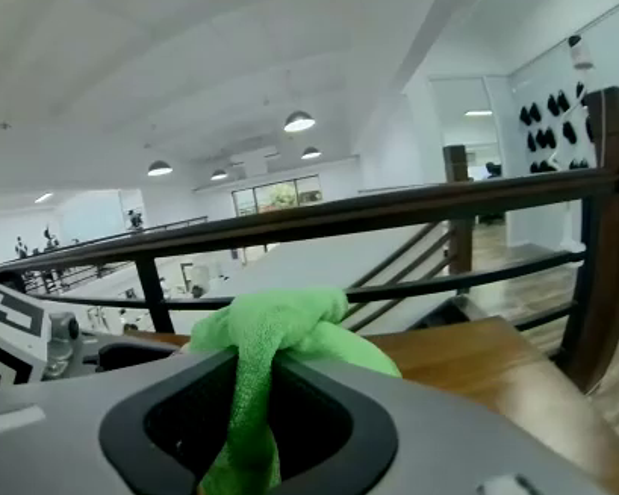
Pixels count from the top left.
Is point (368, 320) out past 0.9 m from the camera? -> Yes
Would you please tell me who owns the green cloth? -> I'm sorry, but the photo can't show who owns the green cloth.
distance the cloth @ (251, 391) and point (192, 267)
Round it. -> 7.2 m
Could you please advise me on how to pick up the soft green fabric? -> Please pinch a raised fold of the fabric gently and lift it slowly so that it doesn't snag.
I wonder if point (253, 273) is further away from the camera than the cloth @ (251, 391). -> Yes
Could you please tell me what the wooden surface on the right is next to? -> The wooden surface is next to the dark railing.
